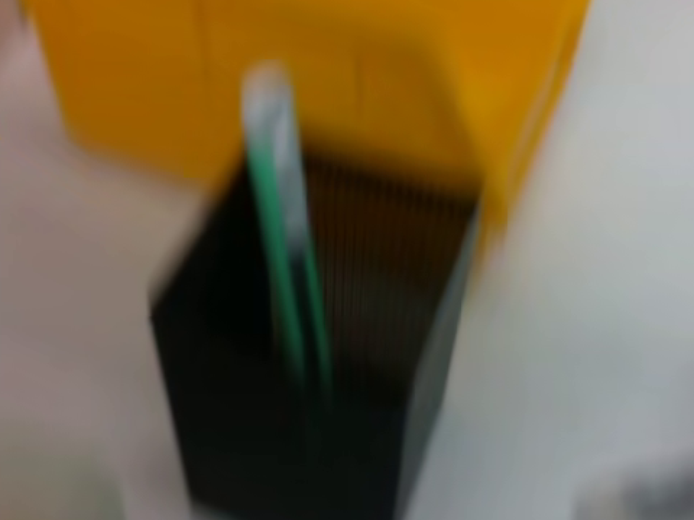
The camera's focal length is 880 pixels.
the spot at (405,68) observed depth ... 12 in
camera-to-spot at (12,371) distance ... 13 in
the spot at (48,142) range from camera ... 16 in
